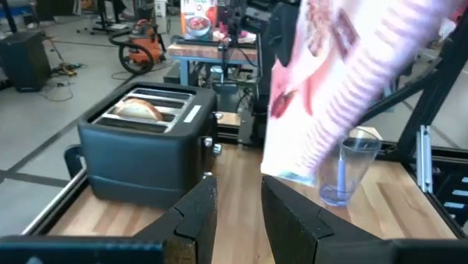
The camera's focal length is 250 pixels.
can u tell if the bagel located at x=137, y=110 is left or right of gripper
Left.
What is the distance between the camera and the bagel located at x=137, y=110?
Approximately 48 centimeters.
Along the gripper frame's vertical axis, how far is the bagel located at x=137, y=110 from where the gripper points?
Down: 5 centimeters.
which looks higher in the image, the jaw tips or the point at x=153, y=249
The jaw tips.
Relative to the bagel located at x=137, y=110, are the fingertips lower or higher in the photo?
Lower.
